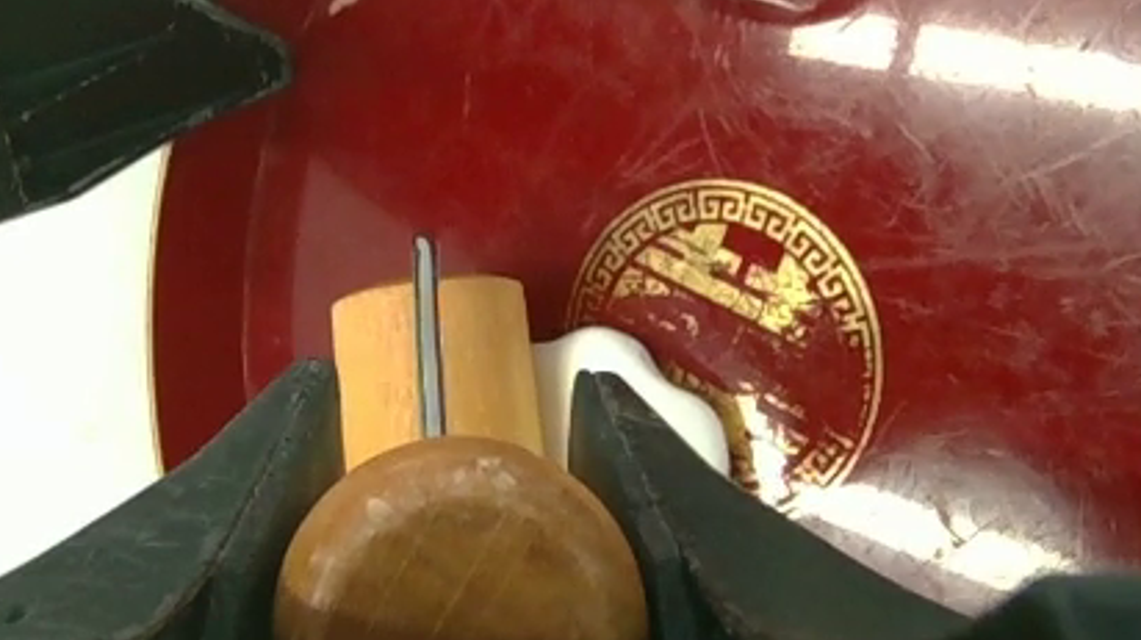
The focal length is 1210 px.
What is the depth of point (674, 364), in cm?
24.8
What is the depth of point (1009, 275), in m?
0.21
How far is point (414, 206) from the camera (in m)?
0.29
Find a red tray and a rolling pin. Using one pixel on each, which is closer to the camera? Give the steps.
Red tray: at (1131, 250), depth ≈ 19.5 cm
Rolling pin: at (461, 591), depth ≈ 8.6 cm
Comparison: 8.6 < 19.5
Closer to the camera: rolling pin
